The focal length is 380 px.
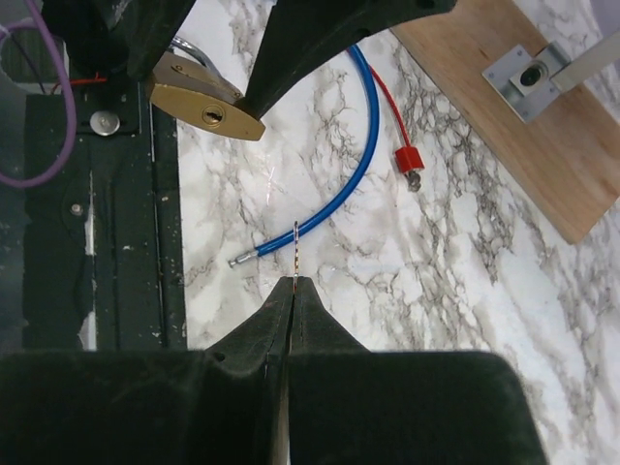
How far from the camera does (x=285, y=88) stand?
19.1 centimetres

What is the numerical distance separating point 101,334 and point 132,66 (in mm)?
298

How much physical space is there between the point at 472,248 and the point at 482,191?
85mm

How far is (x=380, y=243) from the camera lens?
18.30 inches

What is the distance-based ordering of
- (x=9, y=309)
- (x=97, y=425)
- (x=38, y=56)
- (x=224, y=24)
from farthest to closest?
(x=224, y=24), (x=38, y=56), (x=9, y=309), (x=97, y=425)

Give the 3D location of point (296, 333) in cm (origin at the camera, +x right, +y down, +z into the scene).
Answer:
(-0.4, 2.3, 8.9)

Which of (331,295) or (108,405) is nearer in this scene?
(108,405)

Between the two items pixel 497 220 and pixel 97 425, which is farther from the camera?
pixel 497 220

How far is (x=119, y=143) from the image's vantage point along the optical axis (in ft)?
1.377

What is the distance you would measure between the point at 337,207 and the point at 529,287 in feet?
0.914

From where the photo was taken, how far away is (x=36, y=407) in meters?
0.031

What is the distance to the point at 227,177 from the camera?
44.0 cm

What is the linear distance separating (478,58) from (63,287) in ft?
2.001

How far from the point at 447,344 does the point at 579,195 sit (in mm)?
303

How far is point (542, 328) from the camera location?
1.605 feet

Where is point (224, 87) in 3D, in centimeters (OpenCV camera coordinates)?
(-4.5, -7.4, 19.1)

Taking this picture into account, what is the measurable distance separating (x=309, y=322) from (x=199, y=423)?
0.202 ft

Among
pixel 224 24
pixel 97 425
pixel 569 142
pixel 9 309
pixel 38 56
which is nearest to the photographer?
pixel 97 425

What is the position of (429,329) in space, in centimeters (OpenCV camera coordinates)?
(14.0, 11.4, 45.3)

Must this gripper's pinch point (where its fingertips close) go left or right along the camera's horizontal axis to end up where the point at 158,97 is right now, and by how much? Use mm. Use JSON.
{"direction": "left", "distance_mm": 59}

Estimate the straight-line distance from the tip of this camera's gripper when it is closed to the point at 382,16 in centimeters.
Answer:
11.6

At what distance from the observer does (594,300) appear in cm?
51.8

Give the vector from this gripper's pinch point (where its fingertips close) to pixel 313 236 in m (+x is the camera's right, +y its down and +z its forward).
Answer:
(0.007, -0.017, 0.298)

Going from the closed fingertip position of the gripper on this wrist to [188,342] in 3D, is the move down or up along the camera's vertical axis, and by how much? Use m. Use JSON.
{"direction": "down", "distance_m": 0.091}

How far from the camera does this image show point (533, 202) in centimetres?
53.3

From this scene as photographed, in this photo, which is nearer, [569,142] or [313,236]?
[313,236]

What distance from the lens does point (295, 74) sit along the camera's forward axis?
18.4 centimetres
